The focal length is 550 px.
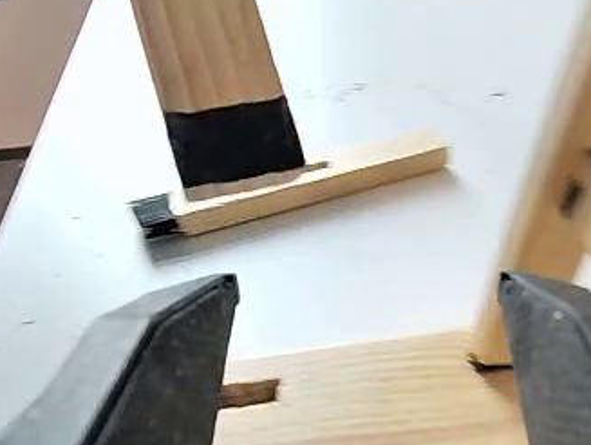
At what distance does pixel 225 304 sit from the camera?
0.101 metres

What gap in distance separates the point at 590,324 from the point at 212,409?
0.201 ft

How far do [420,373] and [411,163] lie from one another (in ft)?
0.623

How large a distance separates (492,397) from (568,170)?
0.357ft

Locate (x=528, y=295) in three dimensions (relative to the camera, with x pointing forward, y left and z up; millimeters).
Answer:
(84, -38, -12)

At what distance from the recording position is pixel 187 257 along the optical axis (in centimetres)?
36.9

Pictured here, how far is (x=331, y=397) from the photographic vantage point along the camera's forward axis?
251 millimetres

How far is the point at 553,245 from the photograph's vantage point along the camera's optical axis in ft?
0.697

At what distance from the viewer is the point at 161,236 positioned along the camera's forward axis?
1.267 ft

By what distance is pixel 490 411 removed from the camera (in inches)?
9.14

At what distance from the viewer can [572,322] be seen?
0.067 metres

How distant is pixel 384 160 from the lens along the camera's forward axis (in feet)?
1.304

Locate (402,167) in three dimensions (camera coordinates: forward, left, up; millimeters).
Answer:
(400, -78, 41)

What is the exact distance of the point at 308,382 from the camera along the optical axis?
25.9cm

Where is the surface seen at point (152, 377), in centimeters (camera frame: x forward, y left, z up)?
(7.3, 1.8, -2.0)

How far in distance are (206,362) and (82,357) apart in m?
0.023
